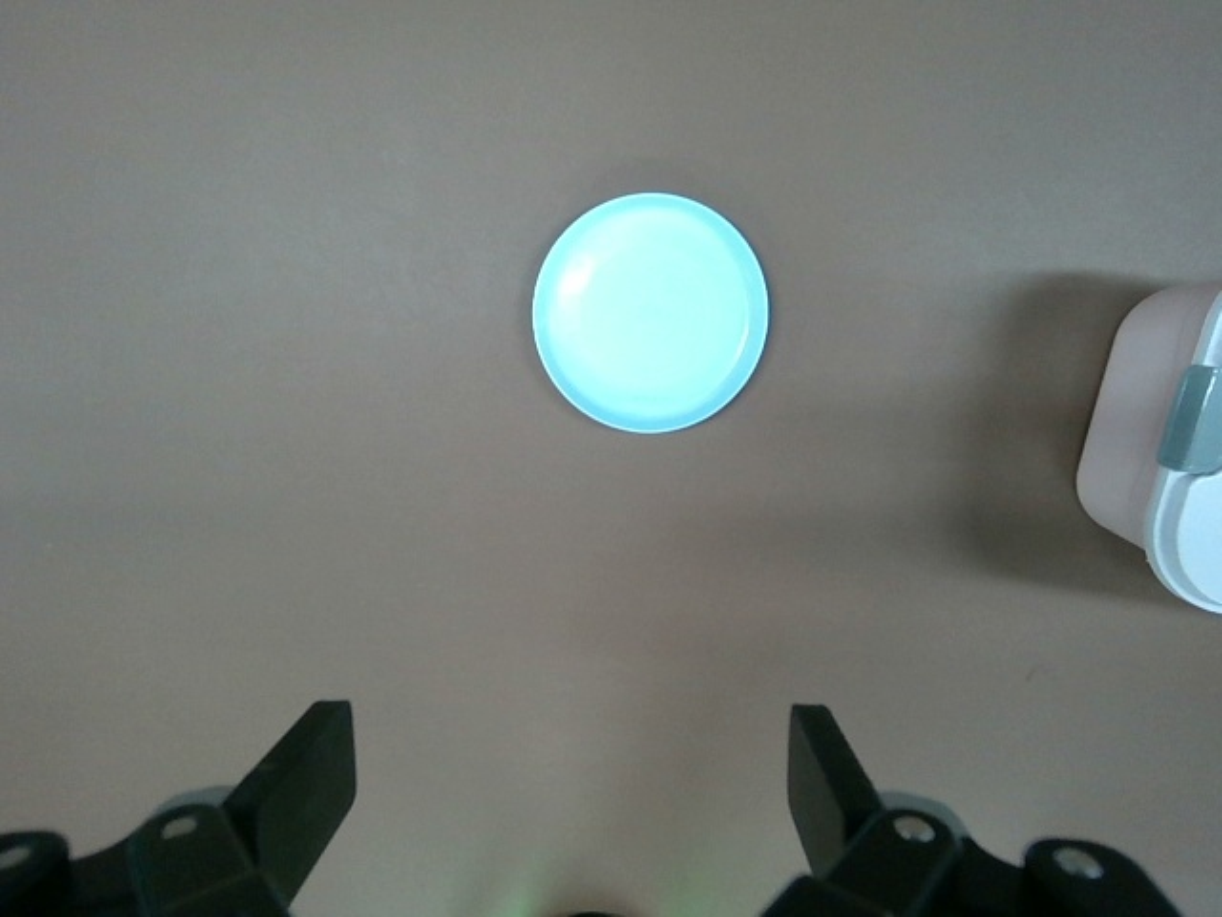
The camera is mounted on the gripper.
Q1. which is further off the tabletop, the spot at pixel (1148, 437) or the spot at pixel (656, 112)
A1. The spot at pixel (1148, 437).

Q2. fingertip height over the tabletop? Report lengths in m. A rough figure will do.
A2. 0.47 metres.

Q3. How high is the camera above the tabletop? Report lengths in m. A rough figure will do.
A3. 0.61 metres.

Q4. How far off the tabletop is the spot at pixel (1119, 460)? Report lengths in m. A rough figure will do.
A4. 0.07 metres.

